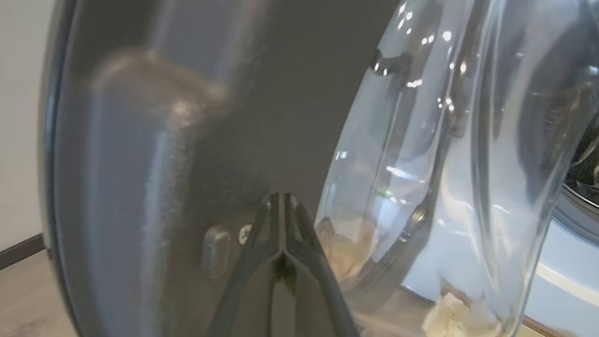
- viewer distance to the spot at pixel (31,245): 0.78 meters
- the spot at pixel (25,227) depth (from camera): 0.76 meters
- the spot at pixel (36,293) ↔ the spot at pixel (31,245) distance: 0.17 meters
